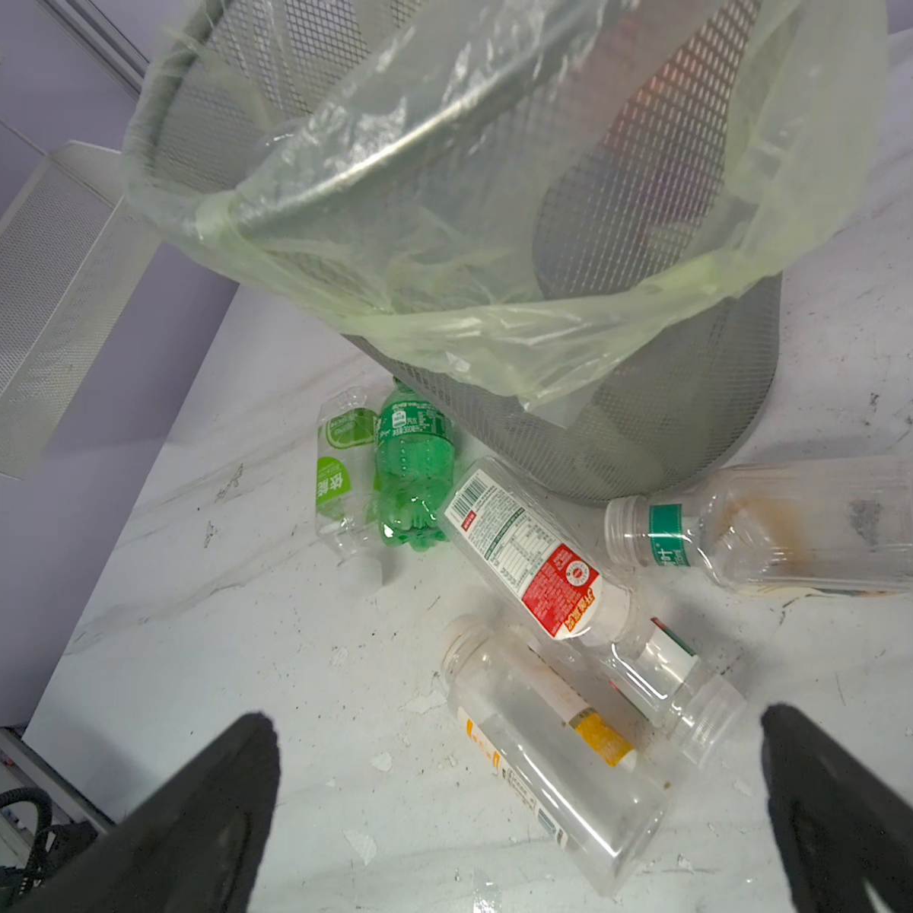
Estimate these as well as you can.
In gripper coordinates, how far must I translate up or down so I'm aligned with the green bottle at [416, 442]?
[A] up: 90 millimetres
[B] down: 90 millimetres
[B] down: 90 millimetres
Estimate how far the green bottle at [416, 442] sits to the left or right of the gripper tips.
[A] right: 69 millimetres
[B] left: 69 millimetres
[B] left: 69 millimetres
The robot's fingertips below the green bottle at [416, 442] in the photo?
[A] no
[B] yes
[B] yes
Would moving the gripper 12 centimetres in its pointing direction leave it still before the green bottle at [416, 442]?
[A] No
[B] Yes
[B] Yes
